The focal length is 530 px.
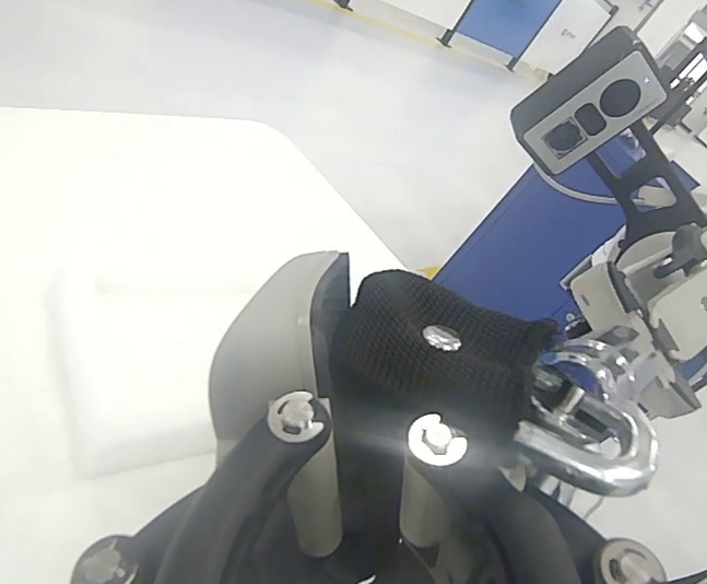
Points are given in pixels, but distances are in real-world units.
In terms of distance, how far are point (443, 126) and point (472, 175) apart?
553 millimetres

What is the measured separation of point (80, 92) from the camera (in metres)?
1.744

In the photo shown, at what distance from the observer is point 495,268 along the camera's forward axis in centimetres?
137.9

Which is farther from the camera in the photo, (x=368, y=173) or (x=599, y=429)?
(x=368, y=173)

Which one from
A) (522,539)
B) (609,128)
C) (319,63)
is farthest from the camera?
(319,63)

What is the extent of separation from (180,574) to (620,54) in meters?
0.259

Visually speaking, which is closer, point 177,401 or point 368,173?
point 177,401

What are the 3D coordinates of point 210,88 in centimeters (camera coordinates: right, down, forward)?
(-60.1, -85.5, 222.5)

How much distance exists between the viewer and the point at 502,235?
4.428ft

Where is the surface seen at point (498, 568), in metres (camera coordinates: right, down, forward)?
(0.021, 0.040, 0.073)

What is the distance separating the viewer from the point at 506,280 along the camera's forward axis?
1.367m

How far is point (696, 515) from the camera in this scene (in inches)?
78.23

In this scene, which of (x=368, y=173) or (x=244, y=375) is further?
(x=368, y=173)

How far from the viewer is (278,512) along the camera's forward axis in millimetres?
85

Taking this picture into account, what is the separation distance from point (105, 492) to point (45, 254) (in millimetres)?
214

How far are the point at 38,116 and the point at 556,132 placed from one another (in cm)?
52.6

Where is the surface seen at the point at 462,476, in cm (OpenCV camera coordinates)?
(1.8, 3.0, 8.5)

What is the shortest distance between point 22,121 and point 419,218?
2.000m

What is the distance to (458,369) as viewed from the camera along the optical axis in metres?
0.099

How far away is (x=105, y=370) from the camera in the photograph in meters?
0.388

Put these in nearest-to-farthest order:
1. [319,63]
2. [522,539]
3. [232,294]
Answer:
[522,539]
[232,294]
[319,63]

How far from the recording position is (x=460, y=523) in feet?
0.274

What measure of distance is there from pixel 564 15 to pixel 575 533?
21.912 feet
